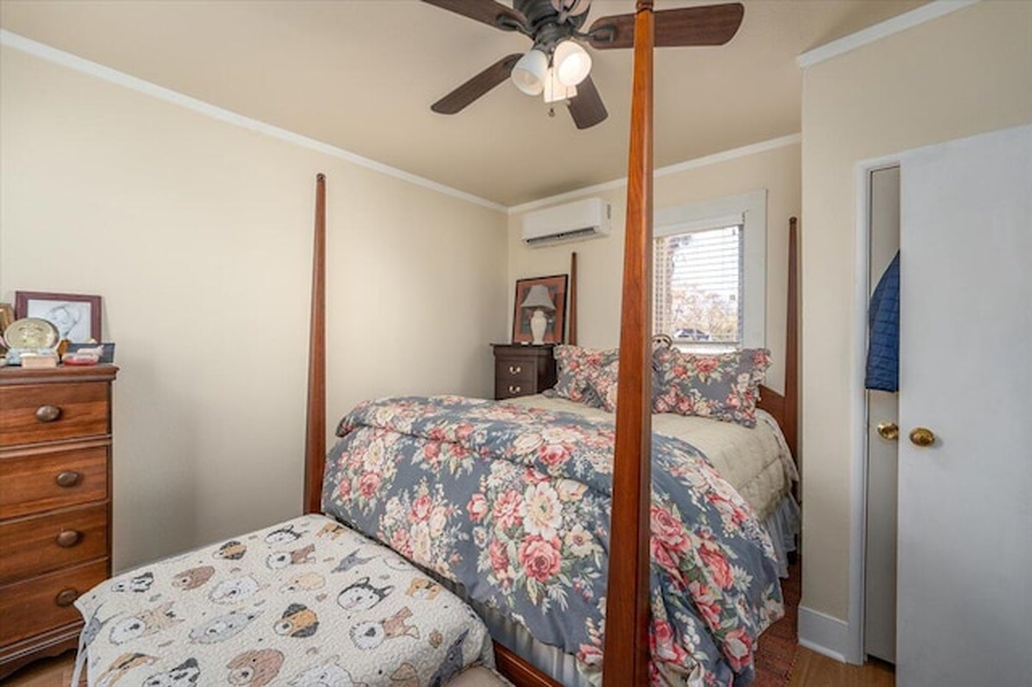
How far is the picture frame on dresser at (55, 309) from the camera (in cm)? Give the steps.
Edge pixels: (14, 314), (102, 319)
True size: about 38.1 cm
Size in the image = sqrt((102 - 14)^2 + (319 - 314)^2) = 88 px
Focal length: about 450 px
Depth = focal length * true size / size in the image = 450 * 38.1 / 88 = 194.8 cm
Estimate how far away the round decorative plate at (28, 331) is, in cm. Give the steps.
Edge pixels: (3, 334), (59, 334)
True size: about 21.0 cm
Size in the image = 59 - 3 = 56 px
Depth = focal length * true size / size in the image = 450 * 21.0 / 56 = 168.8 cm
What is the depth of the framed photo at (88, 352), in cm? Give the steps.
Edge pixels: (64, 354), (115, 354)
True size: about 20.8 cm
Size in the image = 115 - 64 = 51 px
Depth = focal length * true size / size in the image = 450 * 20.8 / 51 = 183.5 cm
